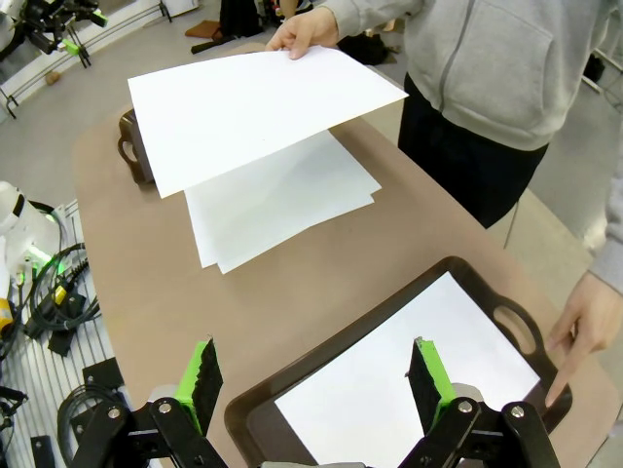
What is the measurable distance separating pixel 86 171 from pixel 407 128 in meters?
0.771

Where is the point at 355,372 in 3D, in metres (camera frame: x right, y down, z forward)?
(0.054, 0.164, 0.430)

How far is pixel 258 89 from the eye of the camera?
41.6cm

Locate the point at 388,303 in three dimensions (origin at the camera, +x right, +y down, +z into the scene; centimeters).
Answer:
(9.9, 7.7, 45.3)

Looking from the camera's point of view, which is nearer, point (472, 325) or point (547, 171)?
point (472, 325)

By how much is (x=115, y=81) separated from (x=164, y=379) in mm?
3219

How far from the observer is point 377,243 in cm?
53.0

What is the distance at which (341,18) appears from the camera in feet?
1.573

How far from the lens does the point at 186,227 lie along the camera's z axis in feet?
1.901

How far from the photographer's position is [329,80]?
44.0 cm

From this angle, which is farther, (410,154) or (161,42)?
(161,42)

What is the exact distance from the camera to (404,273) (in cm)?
50.0

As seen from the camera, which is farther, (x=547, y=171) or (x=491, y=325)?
(x=547, y=171)

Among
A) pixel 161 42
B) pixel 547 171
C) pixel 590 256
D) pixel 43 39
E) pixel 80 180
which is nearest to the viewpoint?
pixel 43 39

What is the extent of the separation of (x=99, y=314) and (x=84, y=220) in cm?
20.4

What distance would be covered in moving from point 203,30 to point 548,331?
358.8 cm

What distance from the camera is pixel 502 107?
0.499 meters

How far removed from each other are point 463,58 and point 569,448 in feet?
2.045

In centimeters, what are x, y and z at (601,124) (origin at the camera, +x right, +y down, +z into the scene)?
(216.9, -90.9, 189.5)

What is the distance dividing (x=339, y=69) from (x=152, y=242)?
417 mm

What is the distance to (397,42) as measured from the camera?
2.432 meters

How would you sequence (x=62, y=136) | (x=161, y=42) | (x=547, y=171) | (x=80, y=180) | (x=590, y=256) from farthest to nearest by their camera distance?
1. (x=161, y=42)
2. (x=62, y=136)
3. (x=547, y=171)
4. (x=590, y=256)
5. (x=80, y=180)

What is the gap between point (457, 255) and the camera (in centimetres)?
50.5
